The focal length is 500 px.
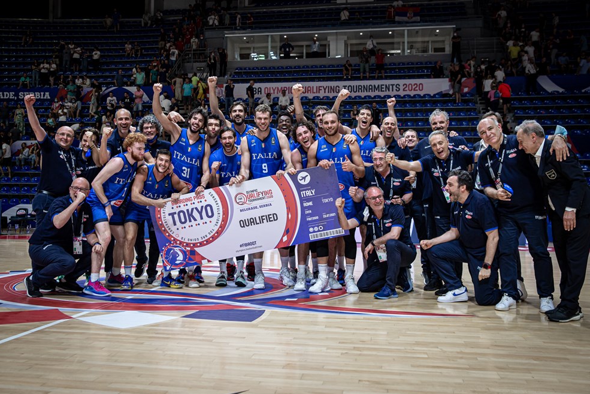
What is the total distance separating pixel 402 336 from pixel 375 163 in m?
2.55

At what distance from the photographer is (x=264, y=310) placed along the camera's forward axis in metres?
5.29

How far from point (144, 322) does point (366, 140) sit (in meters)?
3.84

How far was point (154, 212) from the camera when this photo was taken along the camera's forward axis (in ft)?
21.3

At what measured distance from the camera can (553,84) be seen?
1811 cm

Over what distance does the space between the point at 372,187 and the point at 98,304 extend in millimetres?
3477

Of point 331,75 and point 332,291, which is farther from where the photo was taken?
point 331,75

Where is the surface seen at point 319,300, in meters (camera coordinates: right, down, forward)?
(0.29, 1.20, 5.79)

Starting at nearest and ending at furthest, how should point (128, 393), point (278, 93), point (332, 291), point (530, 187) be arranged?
point (128, 393) < point (530, 187) < point (332, 291) < point (278, 93)

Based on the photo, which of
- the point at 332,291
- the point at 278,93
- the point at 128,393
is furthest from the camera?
the point at 278,93

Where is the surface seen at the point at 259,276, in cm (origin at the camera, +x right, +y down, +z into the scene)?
(-47, 104, 656)

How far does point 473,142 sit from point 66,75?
59.6 ft

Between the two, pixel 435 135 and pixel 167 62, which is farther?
pixel 167 62

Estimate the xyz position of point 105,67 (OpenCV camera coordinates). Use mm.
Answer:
(-9095, -6218, 23983)

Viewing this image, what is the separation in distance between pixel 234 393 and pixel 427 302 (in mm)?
3333

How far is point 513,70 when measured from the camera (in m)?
19.0

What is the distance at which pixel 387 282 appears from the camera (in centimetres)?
601

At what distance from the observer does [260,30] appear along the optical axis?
23382 mm

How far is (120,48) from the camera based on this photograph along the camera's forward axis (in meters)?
25.8

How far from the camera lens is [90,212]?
610 centimetres

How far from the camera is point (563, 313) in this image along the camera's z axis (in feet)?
16.1

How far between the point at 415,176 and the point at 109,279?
432cm

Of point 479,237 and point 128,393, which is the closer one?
point 128,393
